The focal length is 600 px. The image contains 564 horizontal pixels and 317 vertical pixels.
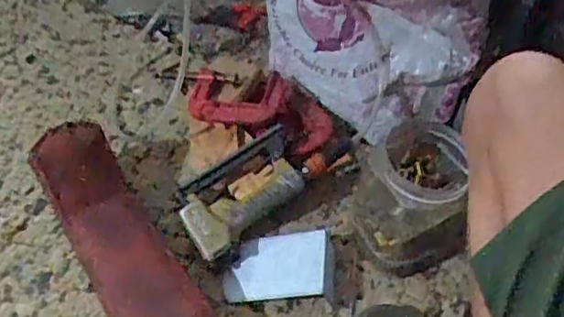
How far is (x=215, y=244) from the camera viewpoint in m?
0.80

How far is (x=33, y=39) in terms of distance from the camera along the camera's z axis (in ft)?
3.68

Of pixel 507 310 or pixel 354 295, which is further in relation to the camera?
pixel 354 295

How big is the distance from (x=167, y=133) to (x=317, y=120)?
0.827 feet

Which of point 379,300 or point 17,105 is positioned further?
point 17,105

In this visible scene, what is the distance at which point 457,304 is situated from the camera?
786 mm

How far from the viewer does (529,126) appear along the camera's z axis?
0.55 m

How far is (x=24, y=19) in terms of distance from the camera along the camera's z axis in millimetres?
1154

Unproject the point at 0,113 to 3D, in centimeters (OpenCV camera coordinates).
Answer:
(-46.5, -7.5, 99.0)

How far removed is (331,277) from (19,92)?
619 mm

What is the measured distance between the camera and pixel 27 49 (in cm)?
109.4

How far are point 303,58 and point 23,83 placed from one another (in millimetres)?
497

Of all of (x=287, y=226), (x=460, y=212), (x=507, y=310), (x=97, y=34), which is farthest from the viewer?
(x=97, y=34)

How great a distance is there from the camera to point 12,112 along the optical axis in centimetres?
99.2

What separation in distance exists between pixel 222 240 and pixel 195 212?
5.3 cm

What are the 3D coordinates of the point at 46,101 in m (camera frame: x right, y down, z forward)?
(-0.390, -0.095, 0.993)

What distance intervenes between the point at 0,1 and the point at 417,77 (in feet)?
2.73

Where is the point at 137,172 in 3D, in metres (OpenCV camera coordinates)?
(-0.215, 0.021, 0.893)

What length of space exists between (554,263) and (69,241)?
0.59m

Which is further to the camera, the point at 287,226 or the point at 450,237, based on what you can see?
the point at 287,226

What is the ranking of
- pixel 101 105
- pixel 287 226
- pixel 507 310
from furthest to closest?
pixel 101 105 → pixel 287 226 → pixel 507 310

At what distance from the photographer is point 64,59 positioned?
106.3cm

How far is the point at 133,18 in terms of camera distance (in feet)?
3.80
